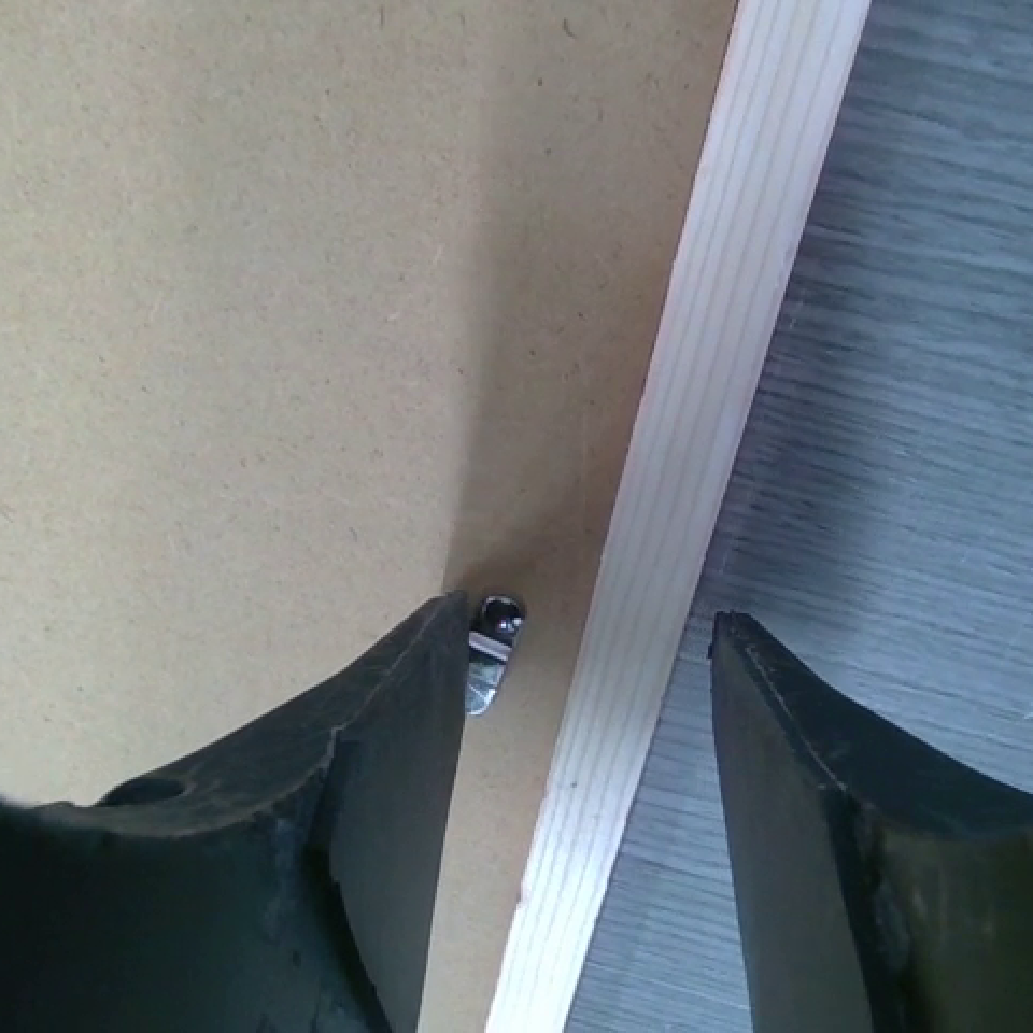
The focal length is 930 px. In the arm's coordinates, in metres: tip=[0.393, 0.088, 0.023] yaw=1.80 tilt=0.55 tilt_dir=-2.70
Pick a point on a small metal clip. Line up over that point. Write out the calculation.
Small metal clip: at (496, 629)
Where the gripper would land: (586, 624)
Gap right in the picture ≈ -0.015 m
Gap up in the picture ≈ -0.003 m
Picture right, in the arm's axes = (cos(yaw), sin(yaw)) = (cos(1.80), sin(1.80)) = (-0.227, 0.974)
Picture up, in the arm's axes = (-sin(yaw), cos(yaw)) = (-0.974, -0.227)
Move = gap right × picture right + gap up × picture up = -0.015 × (-0.227, 0.974) + (-0.003) × (-0.974, -0.227) = (0.006, -0.014) m
New position = tip + move = (0.393, 0.088) + (0.006, -0.014) = (0.399, 0.074) m
Distance to move = √(0.006² + (-0.014)²) = 0.015 m
Lined up to begin with (within 0.02 m)? 0.015 < 0.02, so yes
